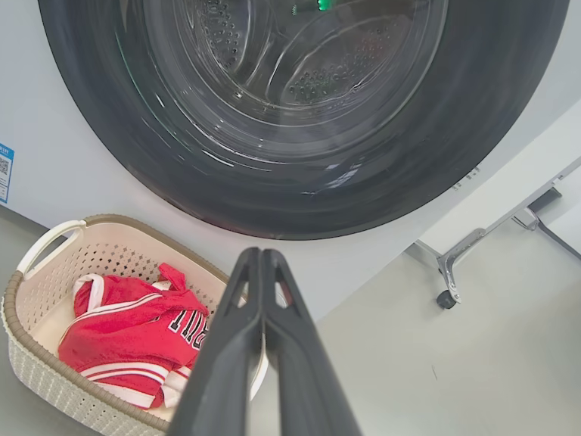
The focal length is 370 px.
Which lies at the greater depth: the spot at pixel (35, 429) or the spot at pixel (320, 302)? Answer in JSON.
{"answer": "spot at pixel (320, 302)"}
Please report the distance between the lens and the spot at pixel (37, 403). Use centimetres. Answer in JSON.
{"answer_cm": 39.2}
distance camera the spot at pixel (122, 14)
Use centimetres. Answer in JSON.
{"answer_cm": 35.6}
Can you estimate how far the spot at pixel (122, 14) is from the spot at pixel (320, 302)? Use centimetres. Answer in JSON.
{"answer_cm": 44.4}
The spot at pixel (37, 403) and the spot at pixel (142, 57): distance? Use centimetres. Answer in JSON.
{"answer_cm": 40.8}
If I'm looking through this camera, how far away is the spot at pixel (150, 398)? Use centimetres. Answer in JSON.
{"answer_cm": 39.6}
